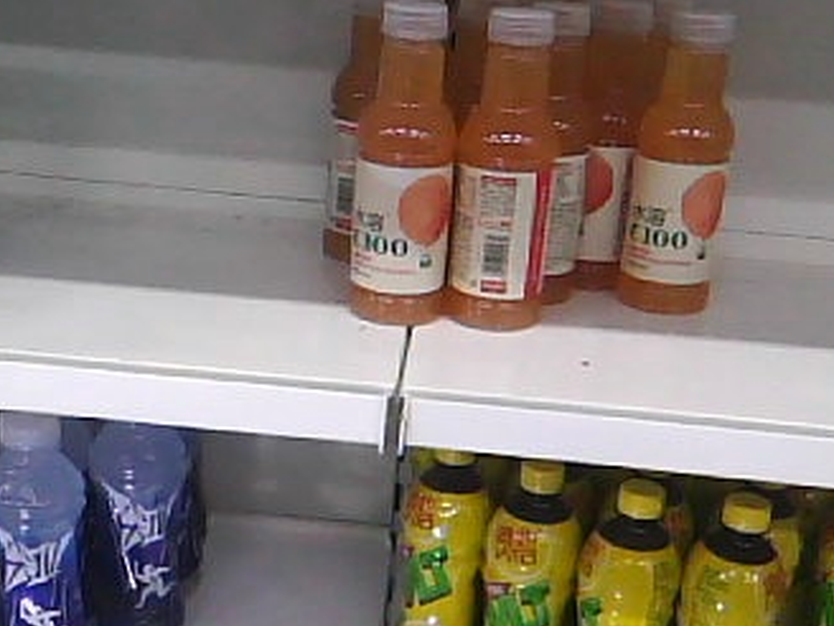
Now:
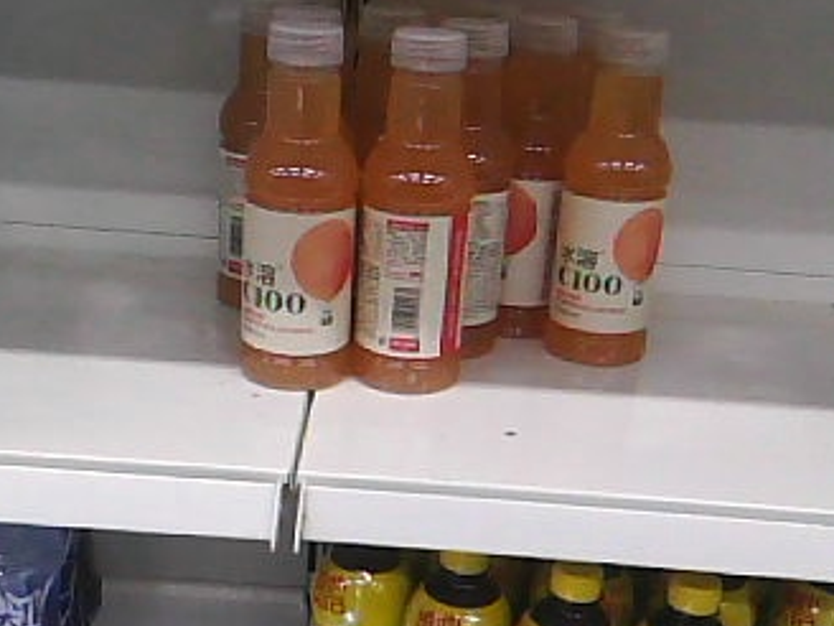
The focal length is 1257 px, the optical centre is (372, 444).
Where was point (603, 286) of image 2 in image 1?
[671, 240]
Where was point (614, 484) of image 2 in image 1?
[675, 404]
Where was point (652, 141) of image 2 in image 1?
[717, 111]
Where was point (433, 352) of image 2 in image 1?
[518, 294]
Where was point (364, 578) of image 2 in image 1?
[450, 500]
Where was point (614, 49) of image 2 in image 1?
[685, 29]
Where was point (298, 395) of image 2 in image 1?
[399, 330]
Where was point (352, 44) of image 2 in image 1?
[452, 24]
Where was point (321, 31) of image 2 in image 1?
[428, 10]
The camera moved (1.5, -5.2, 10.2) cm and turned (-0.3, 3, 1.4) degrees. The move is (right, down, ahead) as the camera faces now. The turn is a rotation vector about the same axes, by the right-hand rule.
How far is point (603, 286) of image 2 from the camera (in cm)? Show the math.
Match in image 1: (671, 240)
Lens distortion: small
Without the rotation = (671, 240) rotated by (0.3, -3, -1.4) degrees = (597, 229)
Disparity in y = 229 − 286 = -57 px
Pixels from centre = 229 − 444 = -215 px
Depth = (focal length × move down − pixels from centre × move ahead) / disparity = (1257 × (-5.2) − (-215) × 10.2) / (-57) = (-6536.4 − (-2193)) / (-57) = -4343.4 / (-57) = 76.2 cm
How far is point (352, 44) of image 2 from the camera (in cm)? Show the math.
Match in image 1: (452, 24)
Lens distortion: small
Without the rotation = (452, 24) rotated by (0.3, -3, -1.4) degrees = (376, 16)
Disparity in y = 16 − 44 = -28 px
Pixels from centre = 16 − 444 = -428 px
Depth = (focal length × move down − pixels from centre × move ahead) / disparity = (1257 × (-5.2) − (-428) × 10.2) / (-28) = (-6536.4 − (-4365.6)) / (-28) = -2170.8 / (-28) = 77.5 cm
